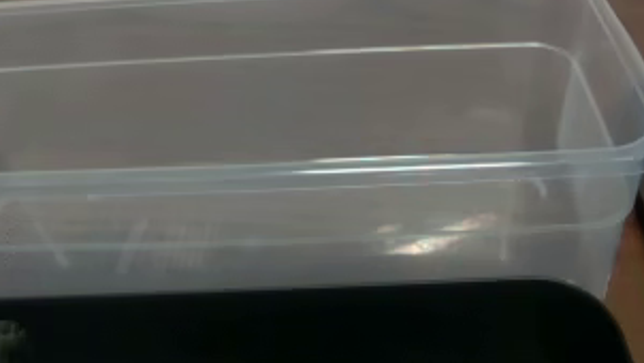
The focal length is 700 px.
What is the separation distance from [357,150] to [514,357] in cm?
14.5

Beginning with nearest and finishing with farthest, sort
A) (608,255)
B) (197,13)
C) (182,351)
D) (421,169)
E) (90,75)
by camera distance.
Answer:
(421,169) → (608,255) → (182,351) → (197,13) → (90,75)

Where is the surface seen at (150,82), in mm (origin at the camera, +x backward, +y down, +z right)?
(-350, -50, -86)

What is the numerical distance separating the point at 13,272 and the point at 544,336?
0.198 m

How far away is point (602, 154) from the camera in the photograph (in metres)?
0.205

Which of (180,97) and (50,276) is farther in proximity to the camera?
(180,97)

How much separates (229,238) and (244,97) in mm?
123

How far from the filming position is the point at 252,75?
34.4 cm

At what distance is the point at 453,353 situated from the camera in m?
0.261

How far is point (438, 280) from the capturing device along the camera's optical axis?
0.244 meters

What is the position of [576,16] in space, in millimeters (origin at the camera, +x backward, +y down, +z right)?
(-292, -72, 112)

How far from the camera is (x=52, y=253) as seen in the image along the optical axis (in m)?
0.260

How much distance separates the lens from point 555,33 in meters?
0.307

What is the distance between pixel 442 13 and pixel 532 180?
0.127 metres

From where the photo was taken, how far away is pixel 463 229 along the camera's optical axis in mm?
235

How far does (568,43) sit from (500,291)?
4.96 inches

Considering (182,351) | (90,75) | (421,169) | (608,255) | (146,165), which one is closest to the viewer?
(421,169)

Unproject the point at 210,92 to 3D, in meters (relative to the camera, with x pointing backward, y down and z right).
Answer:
(-0.352, -0.045, -0.056)

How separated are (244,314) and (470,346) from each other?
8.4 cm

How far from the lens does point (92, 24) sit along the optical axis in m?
0.331

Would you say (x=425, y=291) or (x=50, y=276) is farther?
(x=50, y=276)

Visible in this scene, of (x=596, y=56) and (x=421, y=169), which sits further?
(x=596, y=56)

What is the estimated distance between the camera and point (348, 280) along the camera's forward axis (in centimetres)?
26.0
